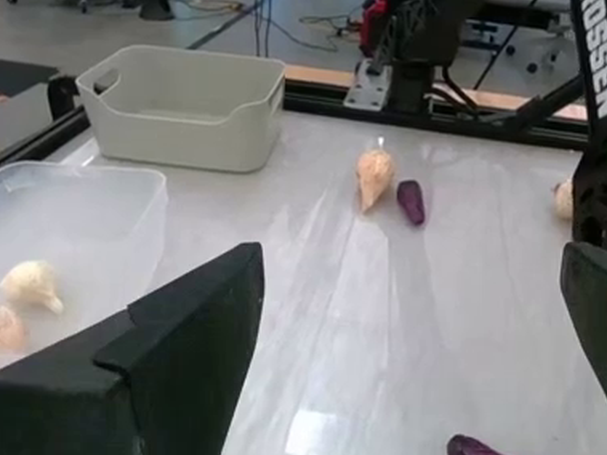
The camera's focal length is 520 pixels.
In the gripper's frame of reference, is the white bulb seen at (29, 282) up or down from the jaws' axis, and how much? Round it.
It's 13 cm down.

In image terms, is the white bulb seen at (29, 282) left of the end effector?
yes

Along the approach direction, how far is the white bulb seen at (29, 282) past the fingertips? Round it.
Close to 21 cm.

